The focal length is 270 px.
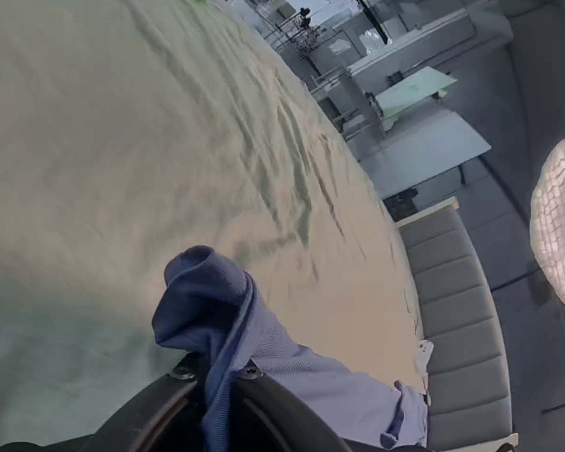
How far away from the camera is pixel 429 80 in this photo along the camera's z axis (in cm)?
358.0

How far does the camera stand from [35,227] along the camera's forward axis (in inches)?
3.76

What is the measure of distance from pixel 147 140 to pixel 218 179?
0.079m

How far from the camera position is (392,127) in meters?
3.895

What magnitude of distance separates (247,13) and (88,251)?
18.764ft

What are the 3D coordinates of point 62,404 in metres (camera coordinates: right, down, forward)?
(-0.093, 0.082, 0.076)

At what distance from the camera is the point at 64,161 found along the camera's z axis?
122 millimetres

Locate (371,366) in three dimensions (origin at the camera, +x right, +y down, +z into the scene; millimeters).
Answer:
(168, 238, 426)

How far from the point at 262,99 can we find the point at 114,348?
0.472m

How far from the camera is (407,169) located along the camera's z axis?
313.1cm

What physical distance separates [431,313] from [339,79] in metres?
2.739

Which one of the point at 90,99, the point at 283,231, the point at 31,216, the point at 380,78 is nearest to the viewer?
the point at 31,216

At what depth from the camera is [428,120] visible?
11.333ft

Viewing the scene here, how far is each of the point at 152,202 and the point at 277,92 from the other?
0.524m

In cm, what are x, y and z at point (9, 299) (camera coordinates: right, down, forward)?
(-11.6, 3.3, 7.3)

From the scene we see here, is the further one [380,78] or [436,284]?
[380,78]

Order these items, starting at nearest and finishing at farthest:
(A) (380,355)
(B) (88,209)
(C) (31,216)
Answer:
(C) (31,216) → (B) (88,209) → (A) (380,355)

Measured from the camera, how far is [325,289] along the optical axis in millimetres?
361

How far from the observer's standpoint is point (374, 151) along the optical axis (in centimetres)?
384.9

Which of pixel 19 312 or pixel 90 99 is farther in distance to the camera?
pixel 90 99

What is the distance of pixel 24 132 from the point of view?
0.337ft

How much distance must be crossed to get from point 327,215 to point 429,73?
15.339 ft

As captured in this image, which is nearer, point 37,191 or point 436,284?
point 37,191
